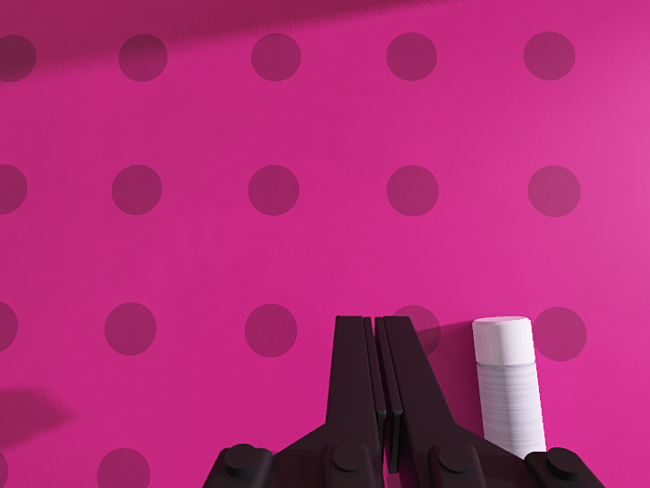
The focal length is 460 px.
How far is the fingertip position from the point at (465, 274)?
1) 4 cm
2) 6 cm
2
Is the point at (41, 397) positioned less than 5 cm from the arm's fingertips?
1) No
2) Yes
1
The point at (144, 475): lateral and vertical shift needed to align the TCP?
1) 7 cm left; 7 cm up
2) 7 cm left; 7 cm down
3) 7 cm right; 7 cm up
4) 7 cm right; 7 cm down
2
How far in front of the end effector tip, along its axis, is the point at (144, 475)?
1) 1 cm
2) 5 cm
3) 10 cm
4) 2 cm
4
